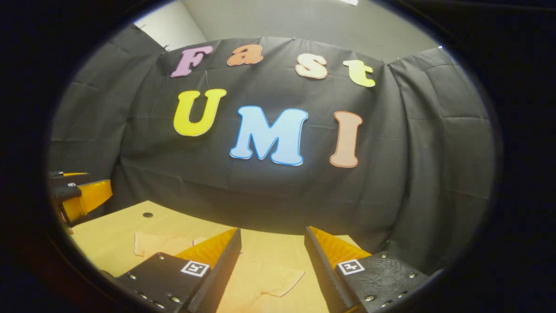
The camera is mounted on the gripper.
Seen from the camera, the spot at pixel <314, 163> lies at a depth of 67.0 cm.
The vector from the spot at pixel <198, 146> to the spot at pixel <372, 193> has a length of 92.7 cm.
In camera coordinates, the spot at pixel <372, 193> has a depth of 65.1 cm.
